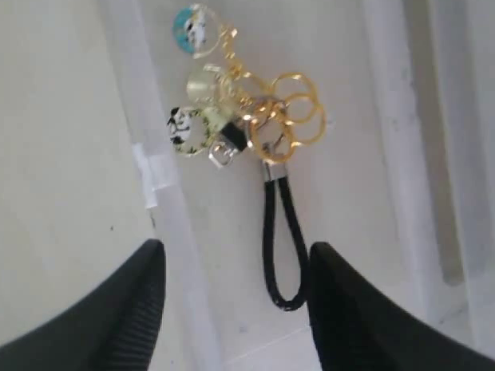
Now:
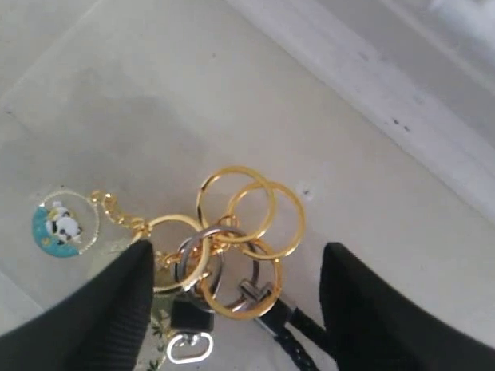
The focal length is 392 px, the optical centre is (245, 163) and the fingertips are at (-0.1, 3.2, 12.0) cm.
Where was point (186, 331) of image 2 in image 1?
[228, 142]
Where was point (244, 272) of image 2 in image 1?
[273, 138]
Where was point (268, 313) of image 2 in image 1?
[272, 166]
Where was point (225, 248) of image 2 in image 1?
[275, 117]
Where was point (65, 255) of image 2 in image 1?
[185, 49]
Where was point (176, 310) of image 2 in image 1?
[227, 128]
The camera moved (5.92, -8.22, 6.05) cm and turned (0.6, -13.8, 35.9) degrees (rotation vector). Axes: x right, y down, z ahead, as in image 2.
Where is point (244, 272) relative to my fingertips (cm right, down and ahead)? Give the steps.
In image 1: (273, 138)
Lens distortion: small
Without the rotation = (273, 138) rotated by (-0.6, 13.8, -35.9) degrees = (345, 99)
Disparity in y = 99 - 272 = -173 px
Pixels from centre = 99 - 163 = -64 px
Depth = (focal length * move down - pixels from centre * move ahead) / disparity = (392 * (-8.22) - (-64) * 6.05) / (-173) = (-3222.24 - (-387.2)) / (-173) = -2835.04 / (-173) = 16.4 cm
Right of the camera = (x - centre x) * depth / focal length = (244 - 245) * 16.4 / 392 = 0.0 cm
Down from the camera = (y - centre y) * depth / focal length = (272 - 163) * 16.4 / 392 = 4.6 cm
Offset = (right, down, depth) - fingertips = (0.0, 4.6, 16.4) - (-0.1, 3.2, 12.0) = (0.1, 1.4, 4.4) cm
Is that point where the fingertips would close? no
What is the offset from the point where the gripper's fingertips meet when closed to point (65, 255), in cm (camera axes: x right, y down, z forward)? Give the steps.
In image 1: (185, 49)
Lens distortion: small
Without the rotation = (185, 49) rotated by (-0.6, 13.8, -35.9) degrees = (221, 83)
Disparity in y = 83 - 255 = -172 px
Pixels from centre = 83 - 163 = -80 px
Depth = (focal length * move down - pixels from centre * move ahead) / disparity = (392 * (-8.22) - (-80) * 6.05) / (-172) = (-3222.24 - (-484)) / (-172) = -2738.24 / (-172) = 15.9 cm
Right of the camera = (x - centre x) * depth / focal length = (65 - 245) * 15.9 / 392 = -7.3 cm
Down from the camera = (y - centre y) * depth / focal length = (255 - 163) * 15.9 / 392 = 3.7 cm
Offset = (right, down, depth) - fingertips = (-7.3, 3.7, 15.9) - (-0.1, 3.2, 12.0) = (-7.2, 0.5, 3.9) cm
Is that point where the fingertips would close? no
